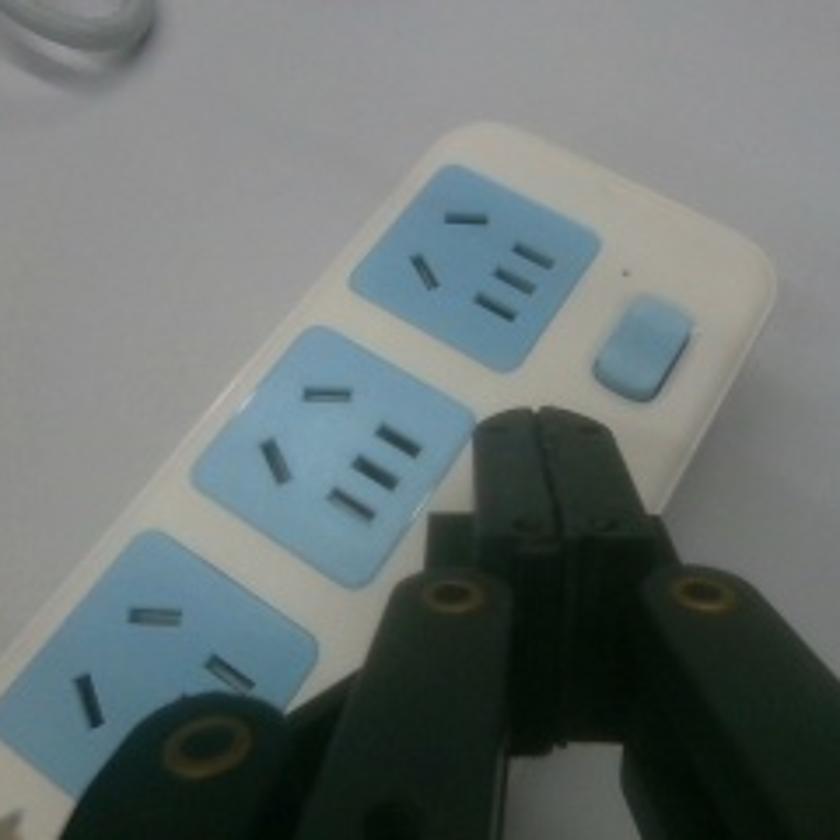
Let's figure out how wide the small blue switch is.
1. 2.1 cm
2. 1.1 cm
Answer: 2. 1.1 cm
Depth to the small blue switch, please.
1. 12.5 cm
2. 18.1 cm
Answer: 1. 12.5 cm
